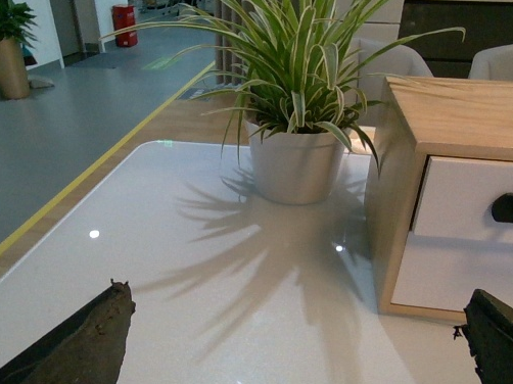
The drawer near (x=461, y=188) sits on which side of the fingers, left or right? right
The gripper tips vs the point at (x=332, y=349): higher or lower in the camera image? The gripper tips are higher in the camera image.
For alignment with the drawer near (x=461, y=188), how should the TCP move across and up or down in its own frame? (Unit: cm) Move 17.0 centimetres right and 8.9 centimetres down.
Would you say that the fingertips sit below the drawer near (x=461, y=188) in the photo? Yes.
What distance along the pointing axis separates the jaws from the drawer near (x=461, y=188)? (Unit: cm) The drawer near (x=461, y=188) is 24.2 centimetres ahead.
